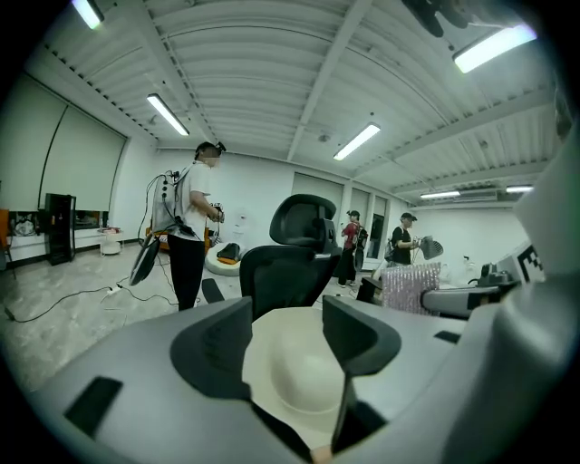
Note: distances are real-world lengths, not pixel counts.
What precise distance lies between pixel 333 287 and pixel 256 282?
2.568 meters

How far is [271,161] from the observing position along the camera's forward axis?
3.334 meters

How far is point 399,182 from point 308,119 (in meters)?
3.394

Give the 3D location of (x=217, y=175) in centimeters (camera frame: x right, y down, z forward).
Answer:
(-181.3, -140.8, 309.3)

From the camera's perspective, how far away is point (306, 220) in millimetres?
481

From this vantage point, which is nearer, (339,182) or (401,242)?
(401,242)

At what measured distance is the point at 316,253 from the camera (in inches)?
17.81

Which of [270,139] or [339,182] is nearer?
[270,139]

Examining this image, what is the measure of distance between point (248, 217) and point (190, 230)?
8.013 ft

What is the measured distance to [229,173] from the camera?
3148mm

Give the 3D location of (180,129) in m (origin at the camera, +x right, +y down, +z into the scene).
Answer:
(-1.997, -1.872, 1.755)

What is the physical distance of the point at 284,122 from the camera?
2085 millimetres

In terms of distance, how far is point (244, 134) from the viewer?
8.400 feet

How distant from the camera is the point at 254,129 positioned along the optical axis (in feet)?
7.704

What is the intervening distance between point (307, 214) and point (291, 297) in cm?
38.7

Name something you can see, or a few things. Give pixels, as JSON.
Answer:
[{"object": "pan", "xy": [304, 372]}]

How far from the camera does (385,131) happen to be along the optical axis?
5.574 feet

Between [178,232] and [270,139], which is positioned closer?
[178,232]
